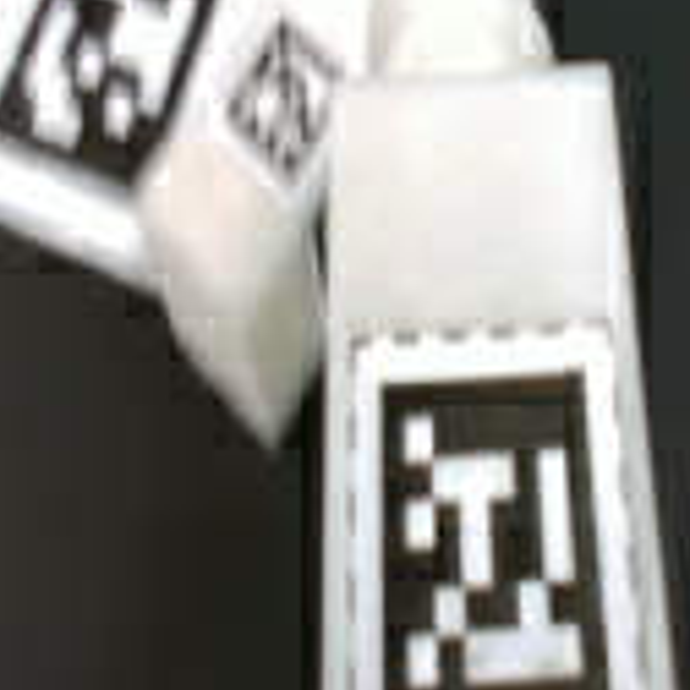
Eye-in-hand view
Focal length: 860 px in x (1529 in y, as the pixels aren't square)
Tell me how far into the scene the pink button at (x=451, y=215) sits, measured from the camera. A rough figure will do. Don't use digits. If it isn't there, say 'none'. none
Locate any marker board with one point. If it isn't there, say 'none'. (x=41, y=30)
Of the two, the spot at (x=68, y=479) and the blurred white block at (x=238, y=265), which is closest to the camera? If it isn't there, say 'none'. The blurred white block at (x=238, y=265).
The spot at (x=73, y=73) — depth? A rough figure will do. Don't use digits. Twenty-three centimetres.
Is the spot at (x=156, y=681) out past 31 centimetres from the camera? Nope.
